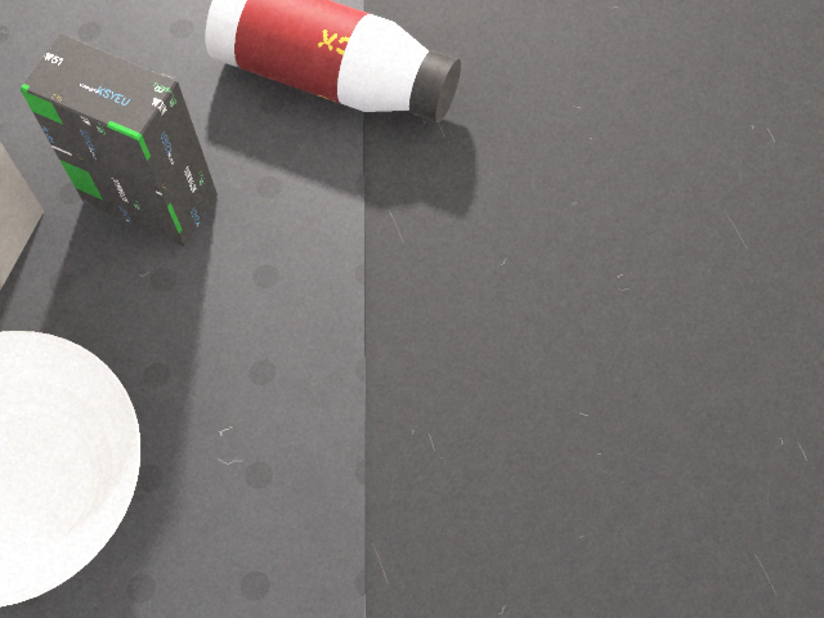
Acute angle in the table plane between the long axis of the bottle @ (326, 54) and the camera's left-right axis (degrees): 23
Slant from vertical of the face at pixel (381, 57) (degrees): 62
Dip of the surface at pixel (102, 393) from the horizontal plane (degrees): 50
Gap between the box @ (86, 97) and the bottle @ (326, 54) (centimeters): 6
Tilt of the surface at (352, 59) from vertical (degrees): 55
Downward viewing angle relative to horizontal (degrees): 66
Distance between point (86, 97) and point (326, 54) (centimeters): 12
